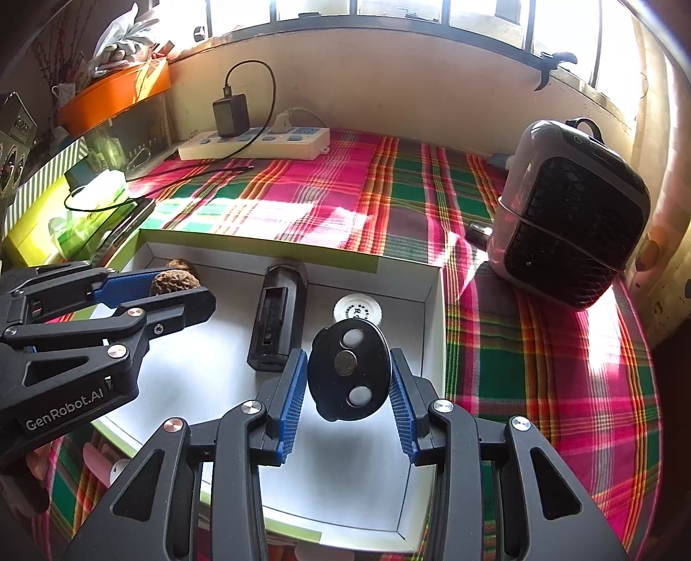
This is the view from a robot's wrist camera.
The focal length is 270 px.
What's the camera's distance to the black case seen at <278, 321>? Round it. ~5 inches
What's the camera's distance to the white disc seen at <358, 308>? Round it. ~6 inches
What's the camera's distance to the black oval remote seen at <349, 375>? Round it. ~4 inches
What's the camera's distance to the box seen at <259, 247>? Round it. ~6 inches
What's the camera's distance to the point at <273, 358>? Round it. ~5 inches
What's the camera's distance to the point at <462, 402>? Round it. ~5 inches
